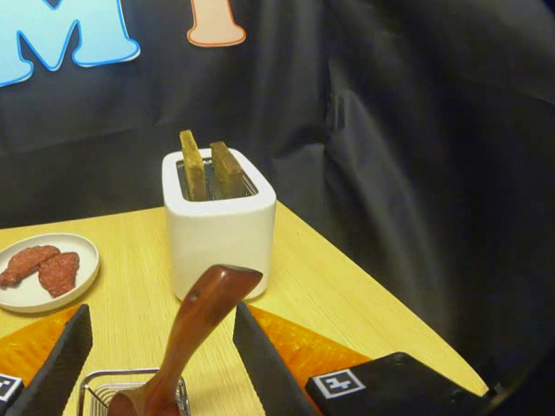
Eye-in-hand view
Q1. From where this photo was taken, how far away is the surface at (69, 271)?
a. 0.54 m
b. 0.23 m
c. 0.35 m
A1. c.

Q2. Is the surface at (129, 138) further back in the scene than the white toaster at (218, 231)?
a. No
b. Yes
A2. b.

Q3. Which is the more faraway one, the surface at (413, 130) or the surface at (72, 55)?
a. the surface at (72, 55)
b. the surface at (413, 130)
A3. b.

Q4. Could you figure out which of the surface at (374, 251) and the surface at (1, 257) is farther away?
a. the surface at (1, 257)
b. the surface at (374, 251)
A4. b.

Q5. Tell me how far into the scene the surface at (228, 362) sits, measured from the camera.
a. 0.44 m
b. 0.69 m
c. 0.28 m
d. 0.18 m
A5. c.

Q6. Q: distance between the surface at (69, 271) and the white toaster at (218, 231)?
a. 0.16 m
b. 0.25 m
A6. b.

